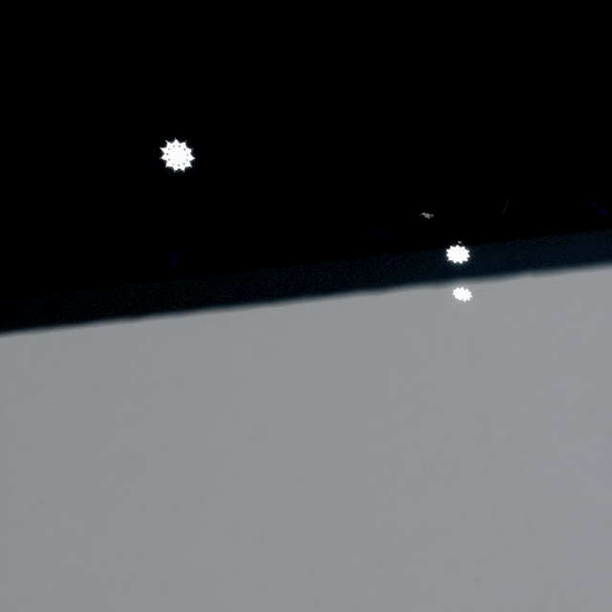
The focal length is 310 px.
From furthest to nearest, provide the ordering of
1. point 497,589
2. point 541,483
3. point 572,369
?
point 572,369 → point 541,483 → point 497,589

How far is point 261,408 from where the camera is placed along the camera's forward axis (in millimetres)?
2477

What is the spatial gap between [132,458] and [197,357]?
91 centimetres

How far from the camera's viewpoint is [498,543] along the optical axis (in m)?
1.81

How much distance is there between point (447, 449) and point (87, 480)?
2615 millimetres

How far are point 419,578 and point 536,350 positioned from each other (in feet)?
6.37

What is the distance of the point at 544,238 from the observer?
134 inches

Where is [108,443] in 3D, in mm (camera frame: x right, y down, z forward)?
(-1558, 1083, 2414)

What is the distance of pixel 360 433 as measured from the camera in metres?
2.28

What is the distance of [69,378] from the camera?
2.84 m

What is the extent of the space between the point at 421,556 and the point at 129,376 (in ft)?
8.65

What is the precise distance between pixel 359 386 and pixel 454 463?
0.83 m

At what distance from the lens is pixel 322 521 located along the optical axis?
196cm

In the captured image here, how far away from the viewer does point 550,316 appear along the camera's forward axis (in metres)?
2.76

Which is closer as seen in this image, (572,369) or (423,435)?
(423,435)

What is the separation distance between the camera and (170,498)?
6.97 ft

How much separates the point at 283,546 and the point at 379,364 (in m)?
1.45

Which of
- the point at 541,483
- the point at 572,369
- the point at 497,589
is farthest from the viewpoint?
the point at 572,369

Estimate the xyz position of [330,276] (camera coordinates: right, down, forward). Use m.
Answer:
(0.27, -0.32, 3.36)

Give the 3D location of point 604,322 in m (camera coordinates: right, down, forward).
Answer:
(2.61, 0.15, 2.67)

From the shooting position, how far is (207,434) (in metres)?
2.38

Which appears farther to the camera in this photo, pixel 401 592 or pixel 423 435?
pixel 423 435

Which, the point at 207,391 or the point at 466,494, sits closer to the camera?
the point at 466,494
